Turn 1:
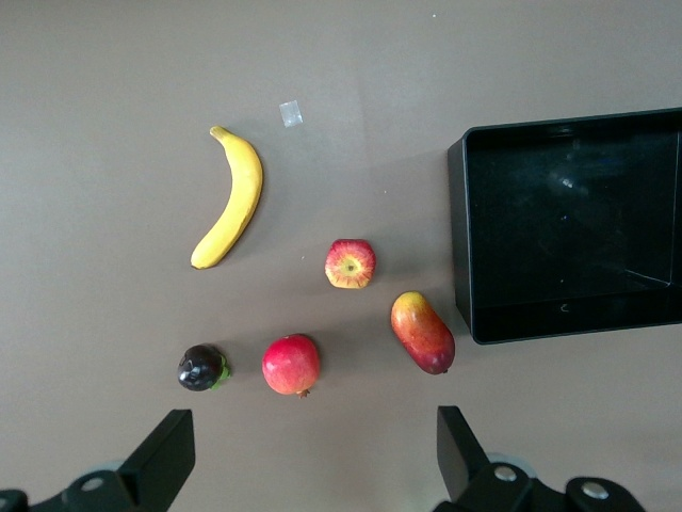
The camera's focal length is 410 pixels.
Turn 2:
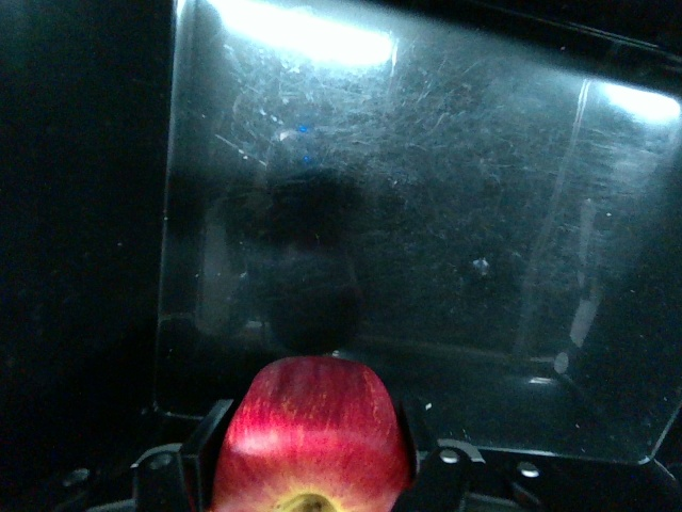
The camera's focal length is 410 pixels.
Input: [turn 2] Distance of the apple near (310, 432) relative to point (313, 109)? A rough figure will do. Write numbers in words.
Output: Five inches.
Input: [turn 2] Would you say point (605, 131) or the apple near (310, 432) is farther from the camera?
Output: Point (605, 131).
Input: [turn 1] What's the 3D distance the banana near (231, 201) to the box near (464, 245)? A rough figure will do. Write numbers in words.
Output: Twelve inches.
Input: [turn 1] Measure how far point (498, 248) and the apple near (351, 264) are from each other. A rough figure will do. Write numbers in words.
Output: Eight inches.
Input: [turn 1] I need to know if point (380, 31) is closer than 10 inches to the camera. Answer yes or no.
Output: No.
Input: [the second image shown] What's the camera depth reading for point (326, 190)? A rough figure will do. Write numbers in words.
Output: Seven inches.
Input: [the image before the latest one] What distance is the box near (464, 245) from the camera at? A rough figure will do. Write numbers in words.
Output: Nineteen inches.
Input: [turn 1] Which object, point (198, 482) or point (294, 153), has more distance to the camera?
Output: Point (198, 482).
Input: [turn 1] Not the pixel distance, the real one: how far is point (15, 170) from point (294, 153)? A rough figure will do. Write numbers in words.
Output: Fifteen inches.
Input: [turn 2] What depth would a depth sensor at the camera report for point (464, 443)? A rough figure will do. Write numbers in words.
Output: Seven inches.
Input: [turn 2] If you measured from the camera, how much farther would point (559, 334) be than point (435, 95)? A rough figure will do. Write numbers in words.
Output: Two inches.
